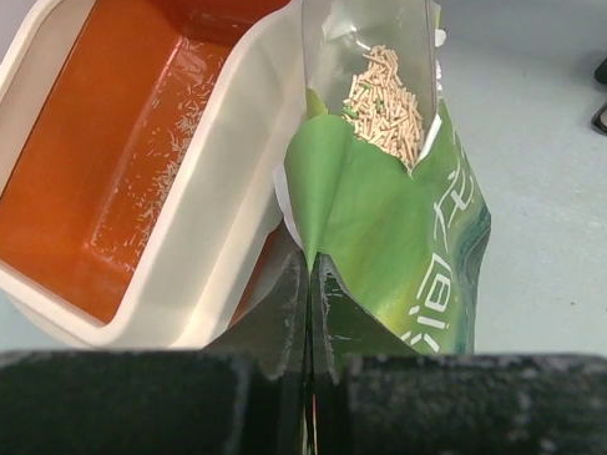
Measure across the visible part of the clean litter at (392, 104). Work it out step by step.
True size ≈ 3.6 cm
Edge pixels: (352, 79), (422, 123)
Apparent size = √((422 - 352)² + (123 - 79)²) = 83 px
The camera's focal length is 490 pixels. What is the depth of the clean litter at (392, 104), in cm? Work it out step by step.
Distance = focal length × true size / apparent size = 490 × 3.6 / 83 = 21.3 cm
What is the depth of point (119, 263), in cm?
51.9
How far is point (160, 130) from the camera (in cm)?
54.7
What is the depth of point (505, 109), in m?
0.424
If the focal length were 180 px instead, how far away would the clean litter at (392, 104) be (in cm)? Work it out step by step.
Distance = focal length × true size / apparent size = 180 × 3.6 / 83 = 7.8 cm
